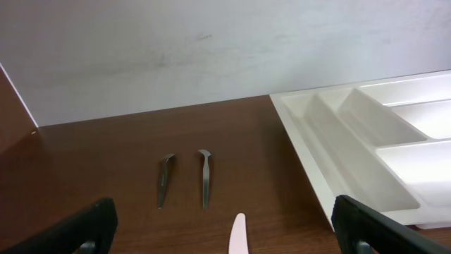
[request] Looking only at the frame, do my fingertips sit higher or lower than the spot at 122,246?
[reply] Higher
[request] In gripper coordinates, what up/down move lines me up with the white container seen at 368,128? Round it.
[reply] 11 cm down
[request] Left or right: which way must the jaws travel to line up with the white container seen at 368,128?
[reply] Right
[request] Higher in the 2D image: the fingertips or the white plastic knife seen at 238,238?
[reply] The fingertips
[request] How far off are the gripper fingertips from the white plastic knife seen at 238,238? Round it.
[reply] Approx. 20 cm
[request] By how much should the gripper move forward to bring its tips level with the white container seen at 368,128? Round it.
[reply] Approx. 30 cm
